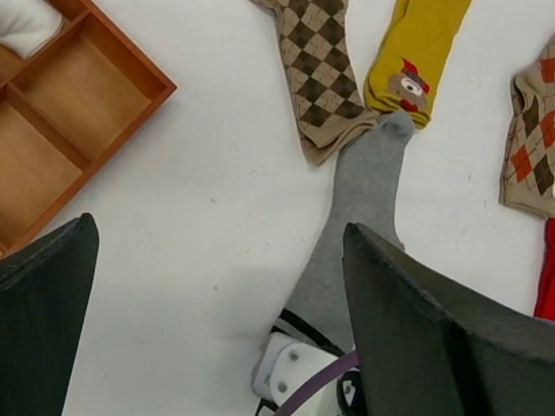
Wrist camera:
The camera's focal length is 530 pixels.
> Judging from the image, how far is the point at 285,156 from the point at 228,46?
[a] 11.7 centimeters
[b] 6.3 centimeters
[a]
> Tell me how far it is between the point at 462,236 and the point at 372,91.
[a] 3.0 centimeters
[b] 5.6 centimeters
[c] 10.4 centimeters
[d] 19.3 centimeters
[d]
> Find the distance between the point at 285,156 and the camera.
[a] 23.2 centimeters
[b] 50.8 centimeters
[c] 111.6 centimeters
[b]
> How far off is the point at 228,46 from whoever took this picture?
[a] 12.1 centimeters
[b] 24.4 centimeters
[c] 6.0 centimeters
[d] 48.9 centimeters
[d]
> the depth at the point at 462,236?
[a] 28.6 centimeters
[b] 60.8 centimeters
[b]
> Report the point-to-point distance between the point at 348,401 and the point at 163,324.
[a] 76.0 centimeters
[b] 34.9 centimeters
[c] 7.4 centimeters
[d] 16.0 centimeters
[d]
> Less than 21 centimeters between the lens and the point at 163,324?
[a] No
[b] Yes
[a]
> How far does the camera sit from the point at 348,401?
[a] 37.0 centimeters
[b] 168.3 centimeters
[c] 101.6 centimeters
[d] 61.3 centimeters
[a]
